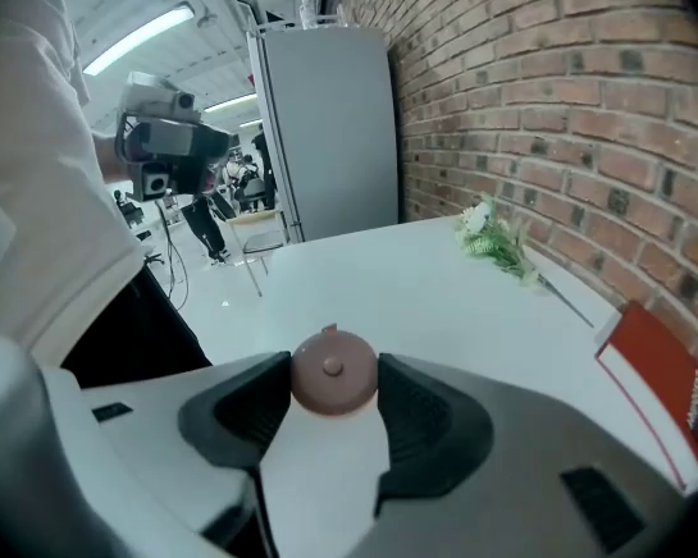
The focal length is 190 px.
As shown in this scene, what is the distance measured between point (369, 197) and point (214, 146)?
2.647 ft

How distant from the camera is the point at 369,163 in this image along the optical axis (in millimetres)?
768

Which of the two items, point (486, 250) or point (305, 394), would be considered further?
point (486, 250)

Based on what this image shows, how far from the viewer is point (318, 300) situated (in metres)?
0.323

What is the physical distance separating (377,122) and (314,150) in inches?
11.80

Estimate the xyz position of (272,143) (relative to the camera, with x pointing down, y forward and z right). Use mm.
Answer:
(-537, 630, -304)

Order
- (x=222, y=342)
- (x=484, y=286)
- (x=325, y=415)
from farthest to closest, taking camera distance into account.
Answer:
1. (x=222, y=342)
2. (x=484, y=286)
3. (x=325, y=415)

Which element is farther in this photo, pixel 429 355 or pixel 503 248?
pixel 503 248

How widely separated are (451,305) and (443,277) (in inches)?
2.78

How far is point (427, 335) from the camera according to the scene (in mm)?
244

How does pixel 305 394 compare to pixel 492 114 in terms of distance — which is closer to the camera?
pixel 305 394

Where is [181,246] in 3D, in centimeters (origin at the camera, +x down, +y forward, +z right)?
(-53.7, 276.1, -302.6)

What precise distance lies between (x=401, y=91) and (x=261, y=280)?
5.740 ft

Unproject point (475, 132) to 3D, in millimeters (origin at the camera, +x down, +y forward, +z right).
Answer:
(-406, 407, 369)

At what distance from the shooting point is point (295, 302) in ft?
1.060

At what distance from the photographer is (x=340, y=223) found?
901mm

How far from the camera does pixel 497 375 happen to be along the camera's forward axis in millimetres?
181

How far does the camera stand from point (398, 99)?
0.678 meters

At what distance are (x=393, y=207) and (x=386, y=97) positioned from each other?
1.678 ft

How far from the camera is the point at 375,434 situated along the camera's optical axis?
0.160 meters

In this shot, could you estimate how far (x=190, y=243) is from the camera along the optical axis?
9.023ft

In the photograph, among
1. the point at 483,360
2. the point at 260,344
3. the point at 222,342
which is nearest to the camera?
the point at 483,360

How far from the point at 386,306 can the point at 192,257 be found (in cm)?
322.5
